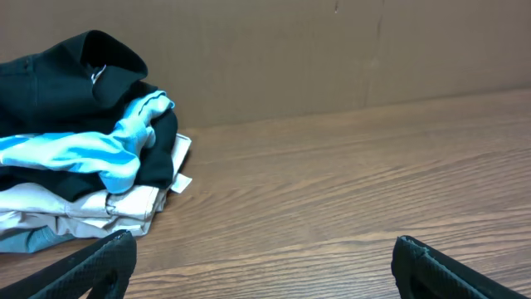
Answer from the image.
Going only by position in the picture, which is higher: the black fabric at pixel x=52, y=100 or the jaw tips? the black fabric at pixel x=52, y=100
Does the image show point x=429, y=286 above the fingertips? no
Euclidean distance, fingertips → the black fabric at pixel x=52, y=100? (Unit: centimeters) 33.3 cm
